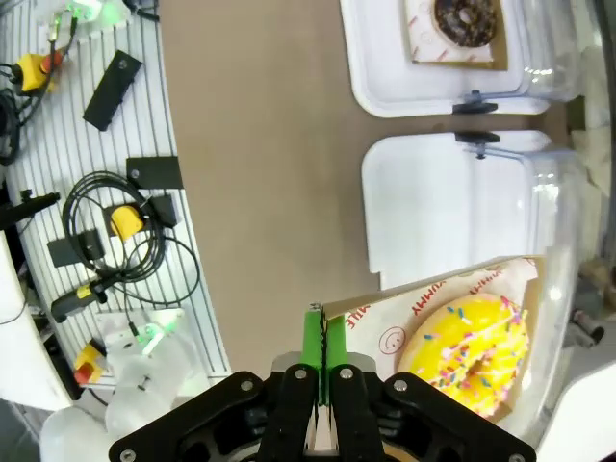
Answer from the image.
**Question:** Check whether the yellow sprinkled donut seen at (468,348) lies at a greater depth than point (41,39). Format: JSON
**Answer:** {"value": false}

